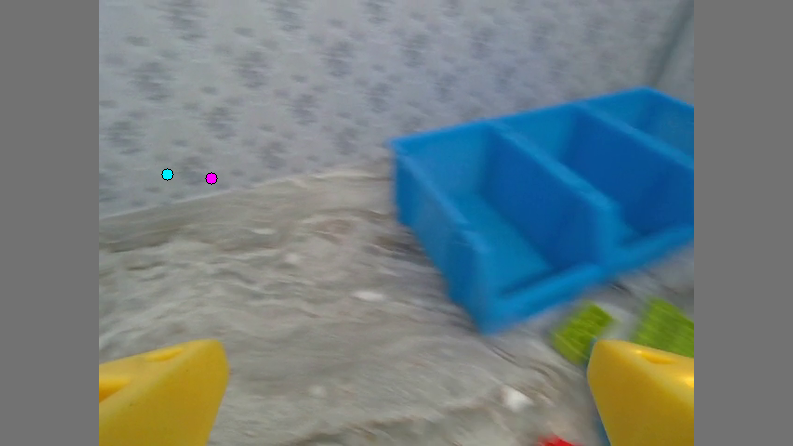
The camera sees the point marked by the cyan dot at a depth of 0.511 meters.
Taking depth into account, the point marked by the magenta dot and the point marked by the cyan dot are 0.057 meters apart.
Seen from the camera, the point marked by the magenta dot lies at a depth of 0.540 meters.
